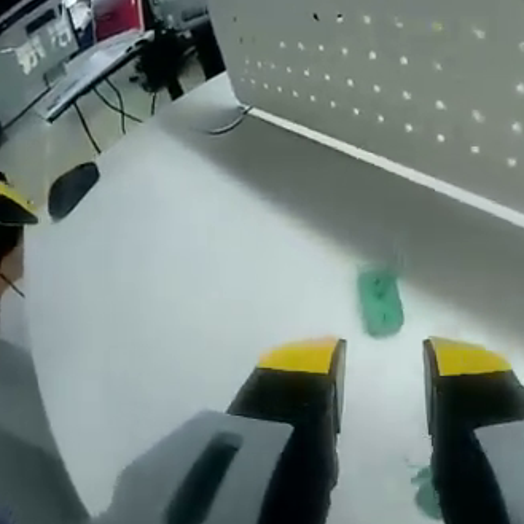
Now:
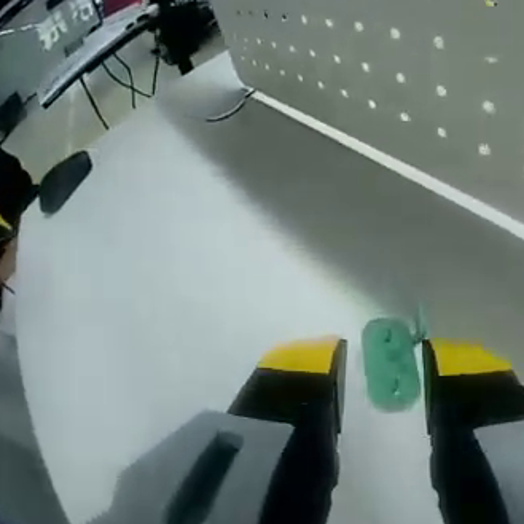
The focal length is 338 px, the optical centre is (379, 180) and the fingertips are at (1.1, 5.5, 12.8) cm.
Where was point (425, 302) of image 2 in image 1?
[421, 282]
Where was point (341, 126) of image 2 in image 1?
[331, 133]
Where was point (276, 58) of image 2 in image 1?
[273, 77]
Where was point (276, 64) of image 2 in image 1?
[273, 83]
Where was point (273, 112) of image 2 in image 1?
[269, 125]
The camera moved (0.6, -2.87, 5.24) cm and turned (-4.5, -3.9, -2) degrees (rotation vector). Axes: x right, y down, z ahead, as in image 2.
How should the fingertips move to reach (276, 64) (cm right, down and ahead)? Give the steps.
In image 1: (273, 83)
Lens distortion: noticeable, but triangulation still works here
Without the rotation = (273, 83) rotated by (4.5, 3.9, 2) degrees = (299, 52)
Parallax in x = 299 − 276 = 23 px
Pixels from centre = 299 − 379 = -80 px
Depth = (focal length × move right − pixels from centre × move ahead) ÷ parallax = (338 × 0.6 − (-80) × 5.24) ÷ 23 = (202.8 − (-419.2)) ÷ 23 = 622 ÷ 23 = 27.0 cm
Right of the camera ≈ -9.0 cm
Down from the camera ≈ -10.1 cm
From the fingertips = (right, down, depth) − fingertips = (-9.0, -10.1, 27.0) − (1.1, 5.5, 12.8) = (-10.1, -15.6, 14.2) cm
Is that point where the fingertips would close? no
